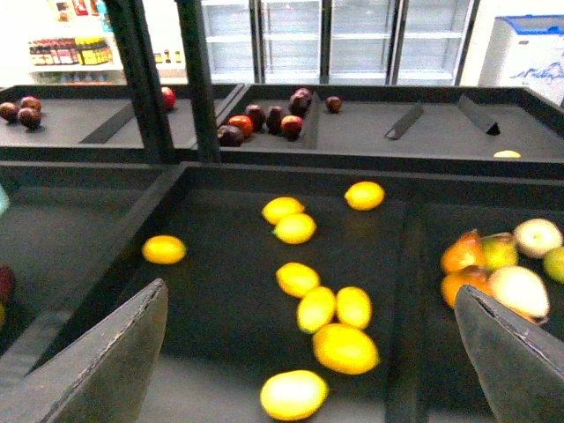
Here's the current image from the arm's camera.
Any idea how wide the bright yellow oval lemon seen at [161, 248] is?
I'd put it at 5.9 cm.
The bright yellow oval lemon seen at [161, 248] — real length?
8.6 cm or so.
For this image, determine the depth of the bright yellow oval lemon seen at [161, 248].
Close to 70.8 cm.
